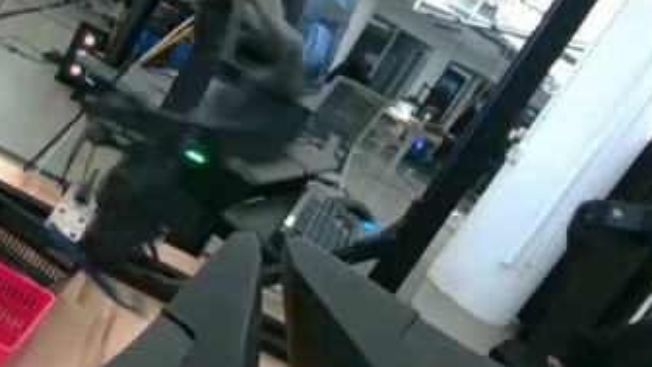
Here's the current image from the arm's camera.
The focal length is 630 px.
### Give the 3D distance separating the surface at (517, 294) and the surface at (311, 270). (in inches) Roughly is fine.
145 inches

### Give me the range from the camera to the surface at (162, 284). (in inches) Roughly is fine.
27 inches

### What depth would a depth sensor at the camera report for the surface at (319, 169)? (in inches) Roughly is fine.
44 inches

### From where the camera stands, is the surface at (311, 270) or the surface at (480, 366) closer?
the surface at (480, 366)

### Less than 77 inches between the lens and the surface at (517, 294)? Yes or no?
no

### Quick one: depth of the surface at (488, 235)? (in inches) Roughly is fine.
146 inches

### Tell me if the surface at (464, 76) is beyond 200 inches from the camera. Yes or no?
no

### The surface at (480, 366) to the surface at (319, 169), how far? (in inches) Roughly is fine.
41 inches

